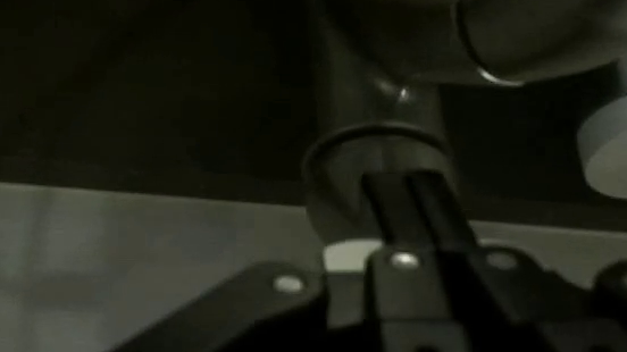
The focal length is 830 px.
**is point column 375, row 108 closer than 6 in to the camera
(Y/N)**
N

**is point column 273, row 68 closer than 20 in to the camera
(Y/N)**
Y

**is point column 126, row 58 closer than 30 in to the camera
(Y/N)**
Y

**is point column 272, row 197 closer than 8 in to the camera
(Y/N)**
N

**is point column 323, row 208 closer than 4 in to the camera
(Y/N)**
N

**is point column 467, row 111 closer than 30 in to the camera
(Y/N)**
Y

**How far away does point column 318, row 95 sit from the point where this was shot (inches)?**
11.1 in

